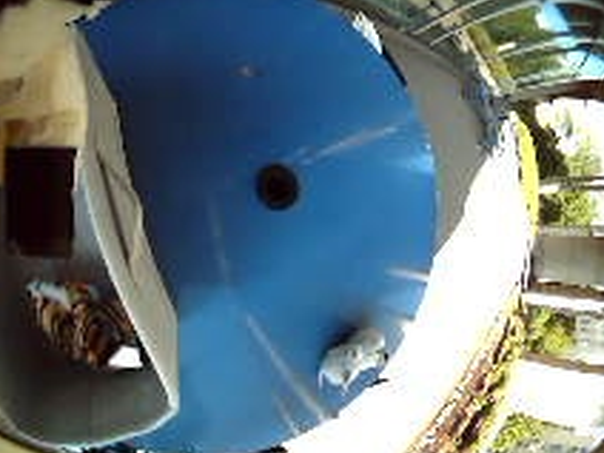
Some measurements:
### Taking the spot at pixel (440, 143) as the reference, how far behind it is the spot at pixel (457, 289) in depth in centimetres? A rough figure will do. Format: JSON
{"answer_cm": 41}

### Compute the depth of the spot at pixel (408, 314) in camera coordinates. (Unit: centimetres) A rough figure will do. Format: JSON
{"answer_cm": 53}

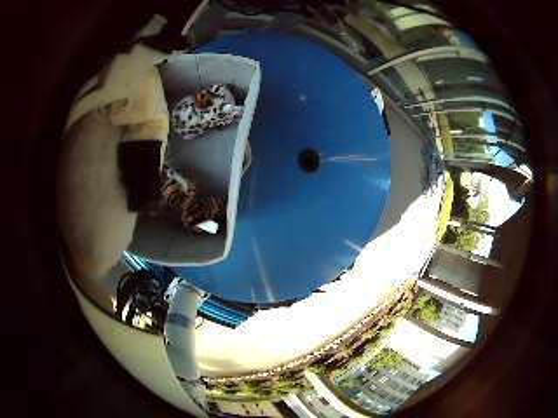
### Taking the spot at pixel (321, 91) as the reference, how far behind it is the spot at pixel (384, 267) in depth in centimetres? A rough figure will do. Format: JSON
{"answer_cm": 225}

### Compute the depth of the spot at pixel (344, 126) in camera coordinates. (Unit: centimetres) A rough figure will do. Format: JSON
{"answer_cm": 43}

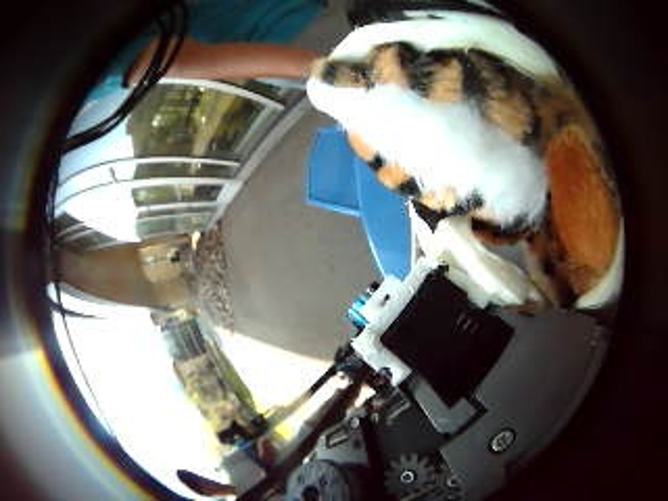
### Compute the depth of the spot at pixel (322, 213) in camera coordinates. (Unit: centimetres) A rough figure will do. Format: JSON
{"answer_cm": 151}

